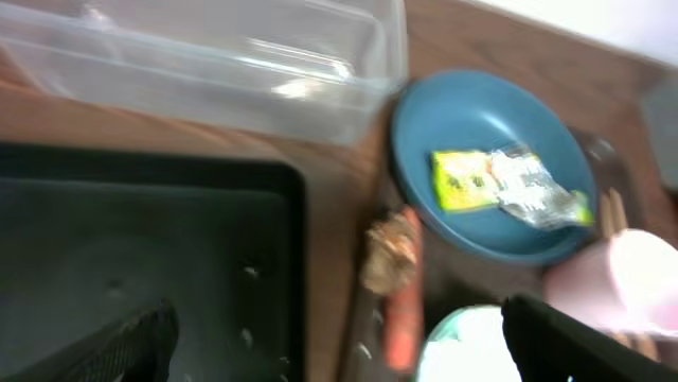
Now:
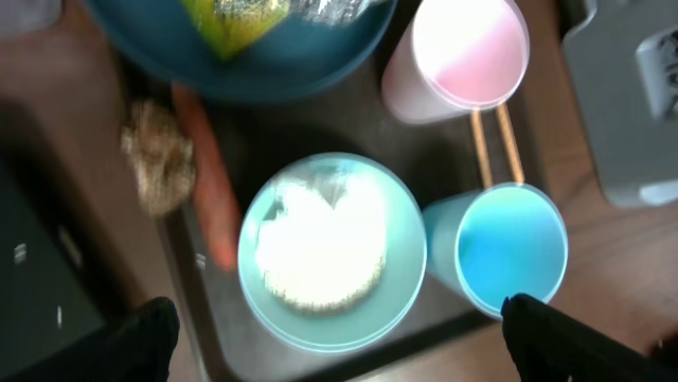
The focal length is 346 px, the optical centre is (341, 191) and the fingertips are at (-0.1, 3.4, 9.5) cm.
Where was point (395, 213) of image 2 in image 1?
out of view
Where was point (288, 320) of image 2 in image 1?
out of view
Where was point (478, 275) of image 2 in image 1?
out of view
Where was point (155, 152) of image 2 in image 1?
[391, 249]
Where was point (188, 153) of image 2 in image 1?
[412, 259]
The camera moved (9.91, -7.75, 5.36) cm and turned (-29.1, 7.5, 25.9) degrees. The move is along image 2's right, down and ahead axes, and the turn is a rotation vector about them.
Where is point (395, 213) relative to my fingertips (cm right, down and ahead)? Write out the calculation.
Same point in image 1: out of view, so can't triangulate
Depth ≈ 23.9 cm
Right of the camera = (x - centre x) * depth / focal length = (395 - 341) * 23.9 / 346 = 3.7 cm
Down from the camera = (y - centre y) * depth / focal length = (213 - 191) * 23.9 / 346 = 1.5 cm
Offset = (right, down, depth) - fingertips = (3.7, 1.5, 23.9) - (-0.1, 3.4, 9.5) = (3.8, -1.9, 14.4) cm
Would closing now pinch that exact spot? no
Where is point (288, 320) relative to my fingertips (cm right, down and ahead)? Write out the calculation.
Same point in image 1: out of view, so can't triangulate
Depth ≈ 22.4 cm
Right of the camera = (x - centre x) * depth / focal length = (288 - 341) * 22.4 / 346 = -3.4 cm
Down from the camera = (y - centre y) * depth / focal length = (320 - 191) * 22.4 / 346 = 8.4 cm
Offset = (right, down, depth) - fingertips = (-3.4, 8.4, 22.4) - (-0.1, 3.4, 9.5) = (-3.3, 5.0, 12.9) cm
Would closing now pinch that exact spot? no
